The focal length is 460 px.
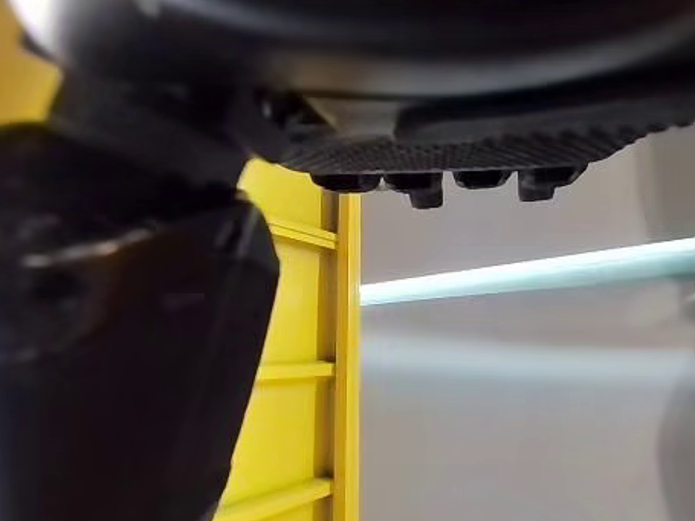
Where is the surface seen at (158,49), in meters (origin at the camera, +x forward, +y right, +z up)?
(0.054, -0.020, 0.023)

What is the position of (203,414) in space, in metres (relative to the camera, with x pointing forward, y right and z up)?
(0.067, -0.020, -0.022)

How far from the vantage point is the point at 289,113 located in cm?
5.9

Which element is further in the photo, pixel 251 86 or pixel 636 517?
pixel 636 517

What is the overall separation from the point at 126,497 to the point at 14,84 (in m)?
0.14

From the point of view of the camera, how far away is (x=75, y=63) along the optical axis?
0.06 meters

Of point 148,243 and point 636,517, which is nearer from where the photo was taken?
point 148,243

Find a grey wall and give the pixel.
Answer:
(599, 482)

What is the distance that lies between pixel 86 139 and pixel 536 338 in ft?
2.29

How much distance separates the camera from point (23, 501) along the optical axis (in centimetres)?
5.5

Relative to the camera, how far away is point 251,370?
0.07 metres

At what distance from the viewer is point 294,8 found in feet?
0.17

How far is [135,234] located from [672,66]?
0.206 feet

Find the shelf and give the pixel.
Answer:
(292, 407)

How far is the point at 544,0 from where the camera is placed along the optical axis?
1.98 inches

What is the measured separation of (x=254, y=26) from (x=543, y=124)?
0.04 meters

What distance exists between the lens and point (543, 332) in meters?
0.66

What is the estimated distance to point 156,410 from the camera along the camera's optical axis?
6.0cm

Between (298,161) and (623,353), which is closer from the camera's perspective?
(298,161)
